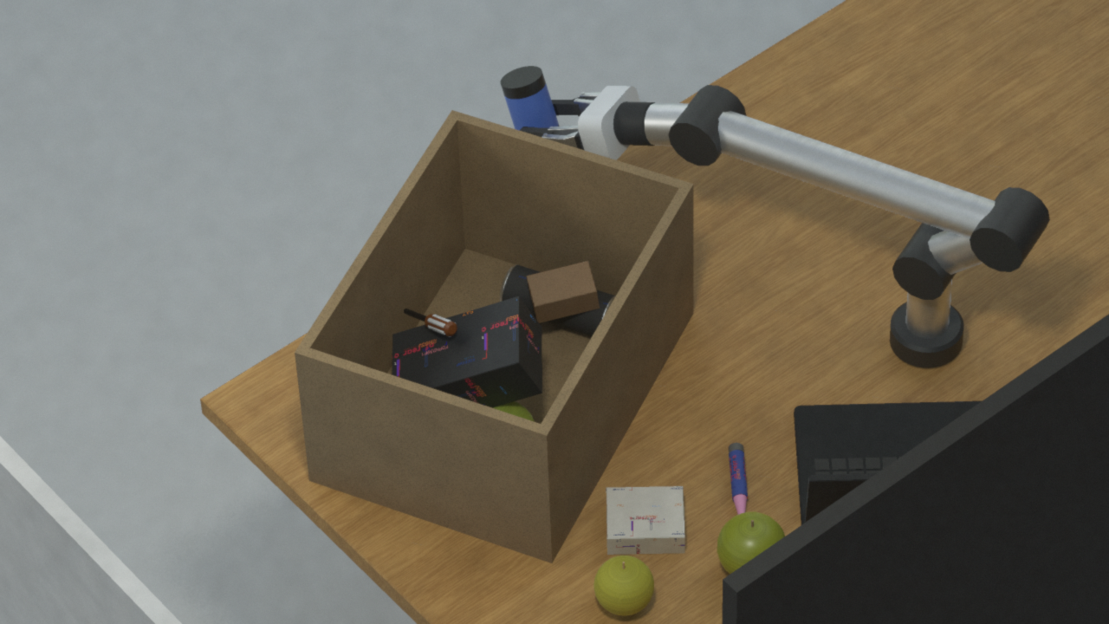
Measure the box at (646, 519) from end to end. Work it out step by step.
Real span ≈ 8.5 cm
Opposite edges: (606, 521), (683, 519)
Apparent span = sqrt((683 - 606)^2 + (521 - 519)^2) = 77 px
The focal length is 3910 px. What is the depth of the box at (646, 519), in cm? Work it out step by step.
Depth = focal length * real span / apparent span = 3910 * 8.5 / 77 = 431.6 cm
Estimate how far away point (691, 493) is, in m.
4.376
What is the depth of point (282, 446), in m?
4.437
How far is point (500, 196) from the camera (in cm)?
453.1
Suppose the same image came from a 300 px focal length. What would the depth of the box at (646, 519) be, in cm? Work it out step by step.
Depth = focal length * real span / apparent span = 300 * 8.5 / 77 = 33.1 cm
